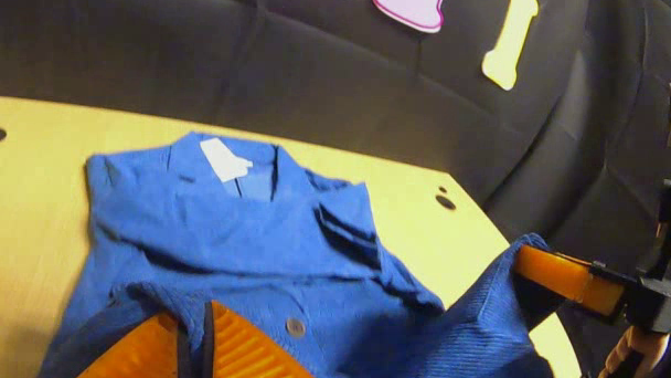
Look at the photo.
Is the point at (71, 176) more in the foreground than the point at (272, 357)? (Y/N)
N
